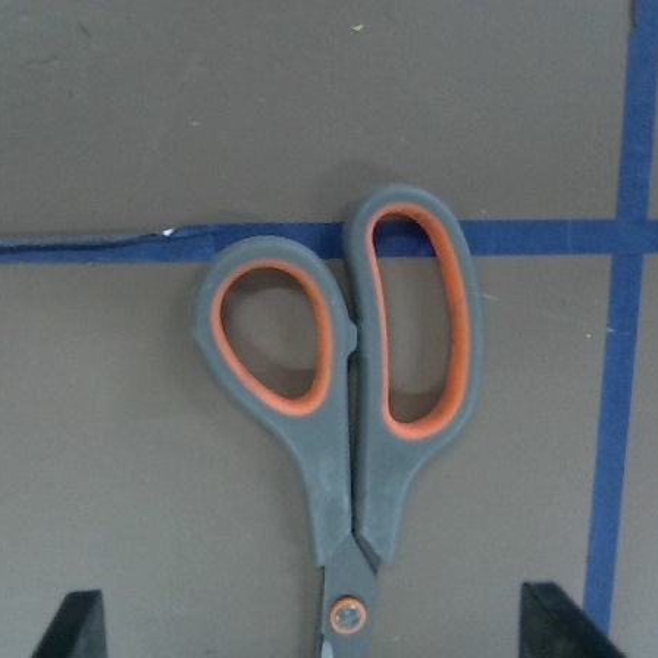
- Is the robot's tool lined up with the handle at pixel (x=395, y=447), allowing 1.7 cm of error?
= No.
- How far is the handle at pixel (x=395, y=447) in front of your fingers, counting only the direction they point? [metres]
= 0.032
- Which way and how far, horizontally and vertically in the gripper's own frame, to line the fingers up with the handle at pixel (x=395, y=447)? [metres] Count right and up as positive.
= 0.026, 0.029
